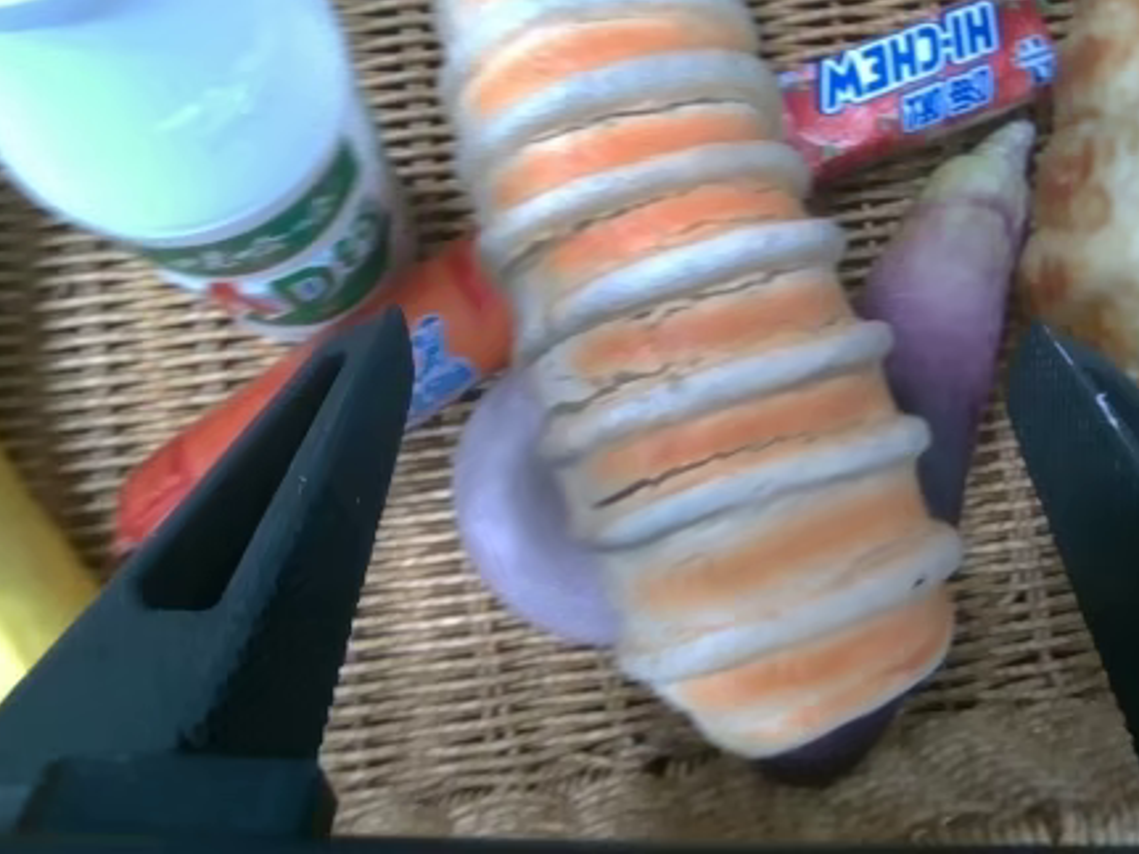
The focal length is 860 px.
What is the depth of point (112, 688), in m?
0.069
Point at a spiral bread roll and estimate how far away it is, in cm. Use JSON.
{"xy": [735, 445], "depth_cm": 13.7}
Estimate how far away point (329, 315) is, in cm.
18.1
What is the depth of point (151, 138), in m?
0.109
